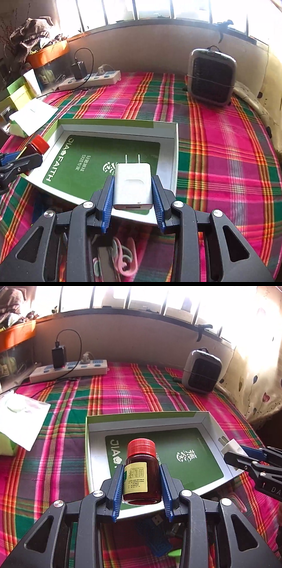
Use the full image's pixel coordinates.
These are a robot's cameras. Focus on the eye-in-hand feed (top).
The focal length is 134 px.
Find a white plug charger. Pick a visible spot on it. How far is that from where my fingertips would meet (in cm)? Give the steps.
Where the fingertips would meet: pixel (132, 182), depth: about 12.9 cm
White plug charger: pixel (133, 187), depth: about 10.7 cm
Forward = object depth - fingertip depth = 10.7 - 12.9 = -2.2 cm
Right of the fingertips: about 0.0 cm
Down from the fingertips: about -0.2 cm
Distance = sqrt(forward^2 + right^2 + down^2) = sqrt((-2.2)^2 + 0.0^2 + (-0.2)^2) = 2.2 cm
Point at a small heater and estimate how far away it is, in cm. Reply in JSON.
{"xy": [211, 77], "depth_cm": 23.1}
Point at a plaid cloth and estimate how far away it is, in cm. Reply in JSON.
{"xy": [230, 152], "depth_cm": 18.9}
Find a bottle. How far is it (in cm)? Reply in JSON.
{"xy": [38, 144], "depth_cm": 15.1}
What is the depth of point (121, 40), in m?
0.424
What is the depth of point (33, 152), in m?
0.144
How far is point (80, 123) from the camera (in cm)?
24.7
